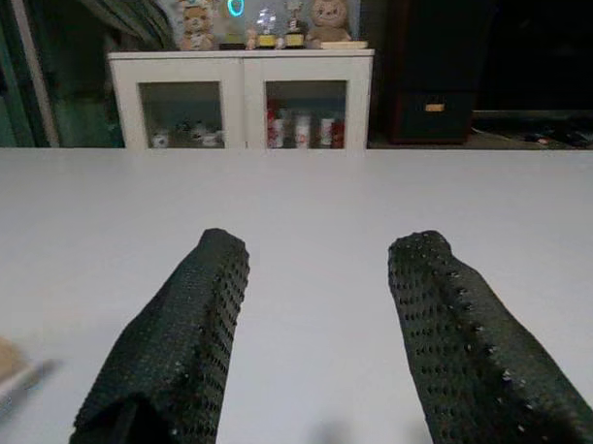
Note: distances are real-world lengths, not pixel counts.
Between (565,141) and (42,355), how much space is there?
121.8 centimetres

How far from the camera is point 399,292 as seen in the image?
0.331 ft

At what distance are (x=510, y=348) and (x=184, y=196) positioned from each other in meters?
0.45

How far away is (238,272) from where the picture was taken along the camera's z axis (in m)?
0.09

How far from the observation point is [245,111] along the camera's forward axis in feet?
3.23

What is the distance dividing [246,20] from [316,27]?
0.21 meters

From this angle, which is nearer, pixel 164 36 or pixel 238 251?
pixel 238 251

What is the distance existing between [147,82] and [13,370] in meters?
0.88

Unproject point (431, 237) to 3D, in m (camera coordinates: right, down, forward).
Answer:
(0.030, 0.003, 0.089)

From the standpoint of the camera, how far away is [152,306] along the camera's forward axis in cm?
6.7

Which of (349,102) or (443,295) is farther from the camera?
(349,102)

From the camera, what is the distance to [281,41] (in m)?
1.11

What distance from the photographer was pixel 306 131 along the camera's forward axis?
40.64 inches

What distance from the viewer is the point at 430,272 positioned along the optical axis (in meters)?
0.08

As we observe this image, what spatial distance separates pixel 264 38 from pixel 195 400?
118.4 cm

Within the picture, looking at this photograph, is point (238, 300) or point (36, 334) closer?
point (238, 300)

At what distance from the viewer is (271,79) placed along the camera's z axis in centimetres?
95.8

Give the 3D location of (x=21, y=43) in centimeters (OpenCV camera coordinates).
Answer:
(-87.3, -56.9, 121.9)

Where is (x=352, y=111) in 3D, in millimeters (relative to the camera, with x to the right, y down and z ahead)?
(142, -279, 989)

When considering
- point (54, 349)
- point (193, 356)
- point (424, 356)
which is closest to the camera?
point (193, 356)

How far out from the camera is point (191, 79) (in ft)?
3.12

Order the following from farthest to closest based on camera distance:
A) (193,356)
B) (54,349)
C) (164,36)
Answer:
(164,36) → (54,349) → (193,356)

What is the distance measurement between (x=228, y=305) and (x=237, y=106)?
0.96 metres
